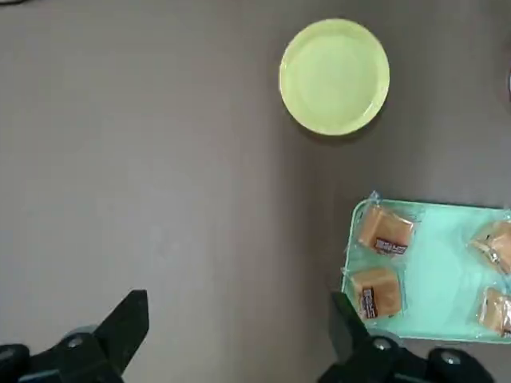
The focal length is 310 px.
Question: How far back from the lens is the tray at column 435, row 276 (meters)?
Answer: 0.585 m

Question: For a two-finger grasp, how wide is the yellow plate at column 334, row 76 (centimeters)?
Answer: 18.6 cm

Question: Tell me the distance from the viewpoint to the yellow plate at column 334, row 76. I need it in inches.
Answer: 20.6 in

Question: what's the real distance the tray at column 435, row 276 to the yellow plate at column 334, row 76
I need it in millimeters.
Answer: 418 mm

